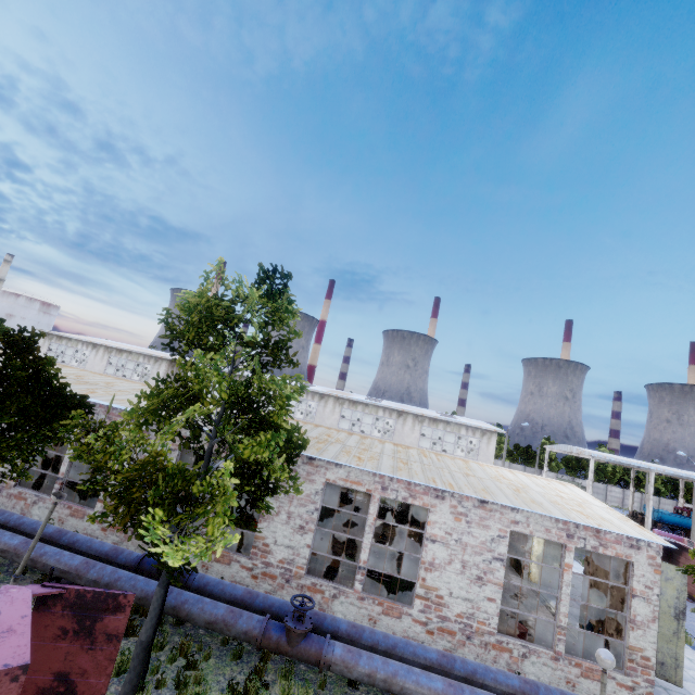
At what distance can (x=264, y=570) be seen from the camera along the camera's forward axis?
39.2 feet

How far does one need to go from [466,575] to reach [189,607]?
8.25m

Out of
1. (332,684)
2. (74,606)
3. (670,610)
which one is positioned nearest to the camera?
(74,606)

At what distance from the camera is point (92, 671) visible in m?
5.60

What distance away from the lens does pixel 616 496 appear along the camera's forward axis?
219 ft

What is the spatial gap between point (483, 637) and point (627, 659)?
4.10 m

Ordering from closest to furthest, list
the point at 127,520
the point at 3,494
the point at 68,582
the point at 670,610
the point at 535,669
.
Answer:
the point at 127,520
the point at 68,582
the point at 535,669
the point at 670,610
the point at 3,494

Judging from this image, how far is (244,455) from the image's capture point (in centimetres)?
795

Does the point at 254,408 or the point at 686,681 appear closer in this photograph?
the point at 254,408

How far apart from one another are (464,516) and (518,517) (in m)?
1.73

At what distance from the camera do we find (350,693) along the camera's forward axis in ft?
28.9

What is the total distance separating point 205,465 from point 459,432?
29018mm

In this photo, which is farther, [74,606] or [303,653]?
[303,653]

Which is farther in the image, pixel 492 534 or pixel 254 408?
pixel 492 534

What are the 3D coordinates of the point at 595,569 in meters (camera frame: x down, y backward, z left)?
(8.40, -13.14, -9.38)

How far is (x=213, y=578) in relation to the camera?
10172 millimetres

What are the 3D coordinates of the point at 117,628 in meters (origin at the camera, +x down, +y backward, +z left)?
(4.64, -5.74, 3.80)

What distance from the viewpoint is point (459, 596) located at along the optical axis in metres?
11.1

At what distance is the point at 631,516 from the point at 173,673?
65.2m

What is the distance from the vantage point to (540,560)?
18.8 metres

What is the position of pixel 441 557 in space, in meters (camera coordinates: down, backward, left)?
(6.90, -11.41, -3.08)

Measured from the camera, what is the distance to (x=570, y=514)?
1173 cm

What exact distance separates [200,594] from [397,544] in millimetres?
12976
